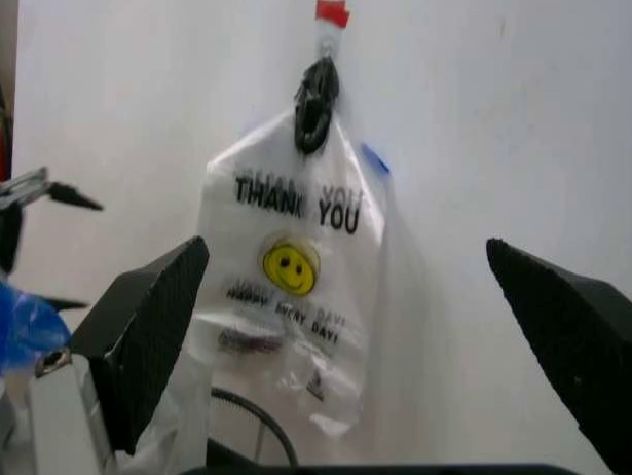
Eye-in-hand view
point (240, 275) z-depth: 585 millimeters
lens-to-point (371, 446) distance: 572 millimeters
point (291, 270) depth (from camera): 574 millimeters
